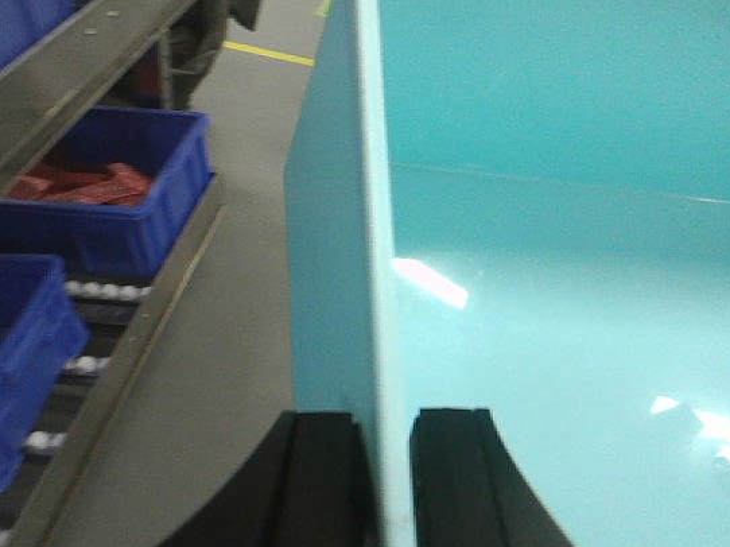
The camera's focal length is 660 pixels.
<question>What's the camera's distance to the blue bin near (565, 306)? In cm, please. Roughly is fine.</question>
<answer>~24 cm</answer>
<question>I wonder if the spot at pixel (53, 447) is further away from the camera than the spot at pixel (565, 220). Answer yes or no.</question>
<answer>Yes</answer>
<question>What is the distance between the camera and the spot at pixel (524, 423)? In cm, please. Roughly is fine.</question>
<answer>~21 cm</answer>
